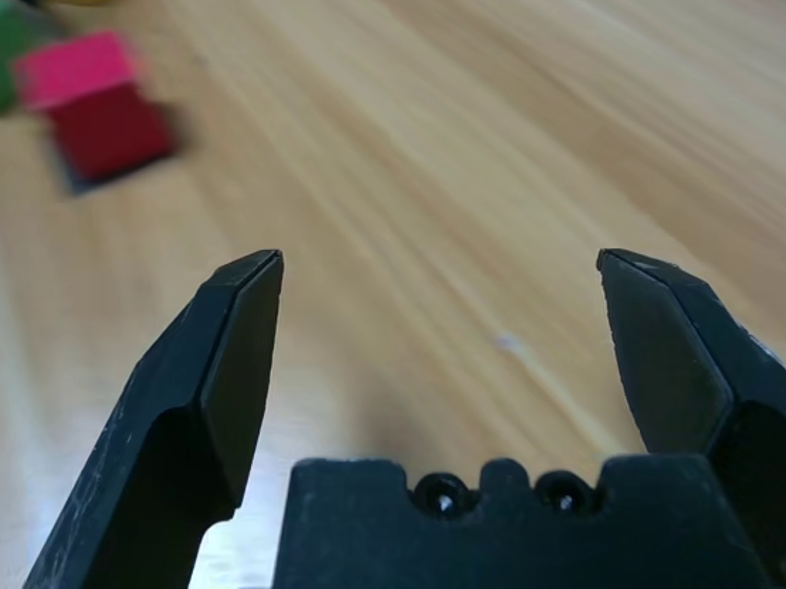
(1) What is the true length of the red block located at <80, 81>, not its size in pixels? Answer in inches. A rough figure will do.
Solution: I'd say 2 inches.
